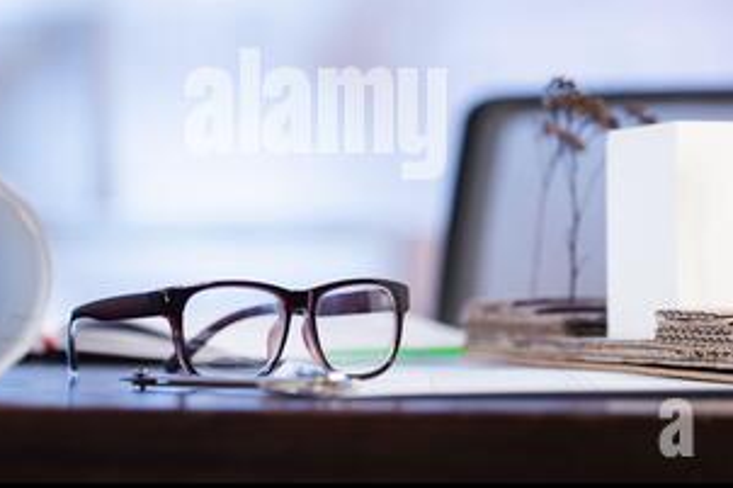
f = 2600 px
depth to the eyeglasses at (265, 324): 1.25 metres
the point at (234, 355) depth value: 1.31 metres
the white box at (712, 222) camera distance: 1.35 metres
real distance the eyeglasses at (265, 324) to the white box at (712, 222): 0.25 metres
camera depth of the point at (117, 418): 1.00 metres
